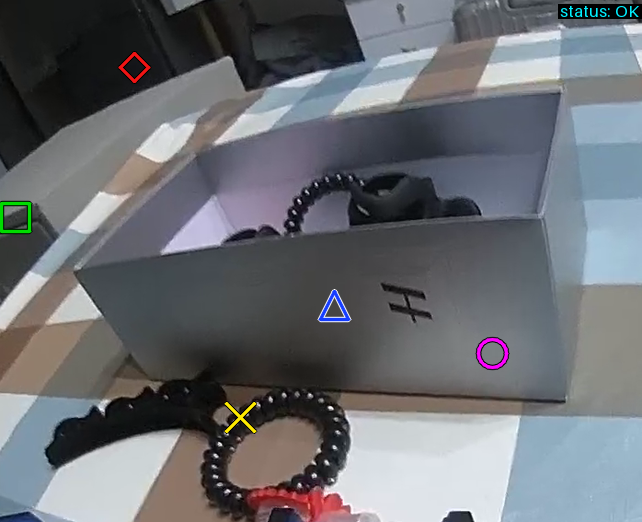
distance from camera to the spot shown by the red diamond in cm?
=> 203.0 centimetres
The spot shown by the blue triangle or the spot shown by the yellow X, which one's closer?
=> The spot shown by the blue triangle
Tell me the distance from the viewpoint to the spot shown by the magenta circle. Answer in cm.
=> 15.6 centimetres
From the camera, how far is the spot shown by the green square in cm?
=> 52.2 centimetres
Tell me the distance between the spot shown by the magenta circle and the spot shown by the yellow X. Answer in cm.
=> 9.3 centimetres
